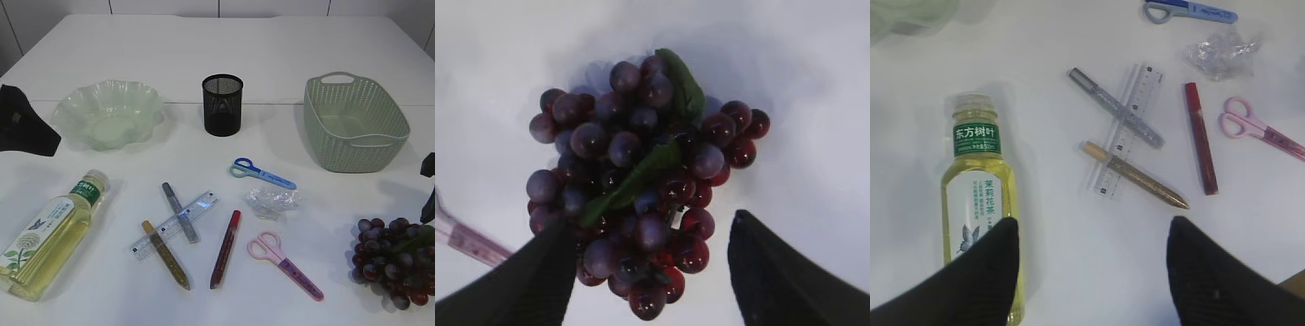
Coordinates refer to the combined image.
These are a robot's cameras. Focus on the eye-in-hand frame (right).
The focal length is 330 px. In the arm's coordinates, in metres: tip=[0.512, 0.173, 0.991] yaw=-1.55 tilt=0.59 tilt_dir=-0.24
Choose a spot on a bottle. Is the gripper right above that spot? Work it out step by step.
Bottle: at (982, 211)
Going straight down, the gripper lands at: (1052, 227)
Offset right in the image ≈ -0.062 m
Offset up in the image ≈ 0.013 m
Image right, in the arm's axes = (cos(yaw), sin(yaw)) = (cos(-1.55), sin(-1.55)) = (0.021, -1.000)
Image up, in the arm's axes = (-sin(yaw), cos(yaw)) = (1.000, 0.021)
Move = offset right * image right + offset up * image up = -0.062 * (0.021, -1.000) + 0.013 * (1.000, 0.021) = (0.012, 0.062) m
Goal = tip + move = (0.512, 0.173) + (0.012, 0.062) = (0.524, 0.235) m
Distance to move = sqrt(0.012^2 + 0.062^2) = 0.063 m
Lined up (within 0.02 m)? 0.063 >= 0.02, so no
